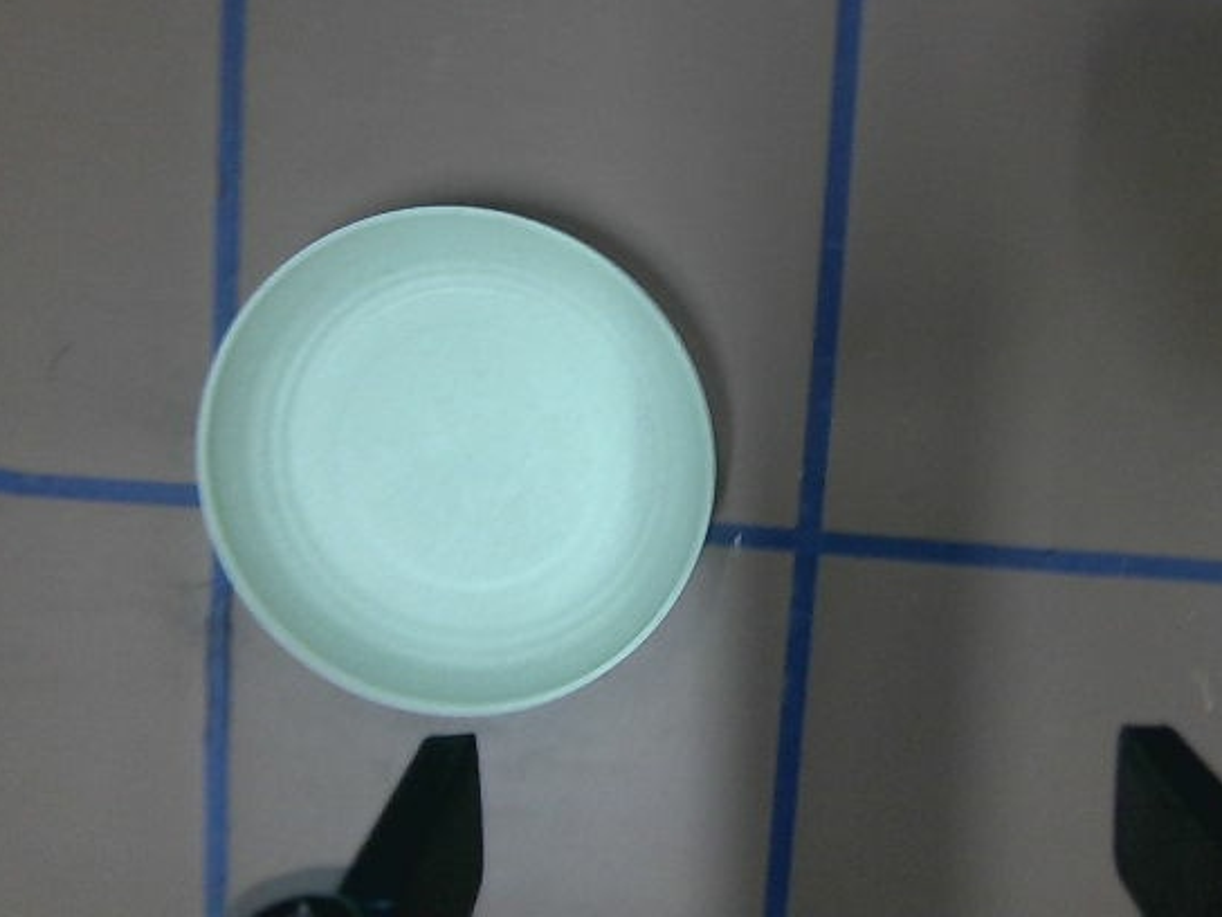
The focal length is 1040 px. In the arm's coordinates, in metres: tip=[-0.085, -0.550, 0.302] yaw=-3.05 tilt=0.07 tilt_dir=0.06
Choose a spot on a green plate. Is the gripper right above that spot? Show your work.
Green plate: at (459, 455)
Going straight down, the gripper lands at: (788, 441)
Gap right in the image ≈ -0.146 m
Gap up in the image ≈ -0.006 m
Image right, in the arm's axes = (cos(yaw), sin(yaw)) = (cos(-3.05), sin(-3.05)) = (-0.996, -0.091)
Image up, in the arm's axes = (-sin(yaw), cos(yaw)) = (0.091, -0.996)
Move = gap right × image right + gap up × image up = -0.146 × (-0.996, -0.091) + (-0.006) × (0.091, -0.996) = (0.145, 0.019) m
New position = tip + move = (-0.085, -0.550) + (0.145, 0.019) = (0.060, -0.531) m
Length of the move = √(0.145² + 0.019²) = 0.146 m
Lined up (within 0.02 m)? 0.146 ≥ 0.02, so no
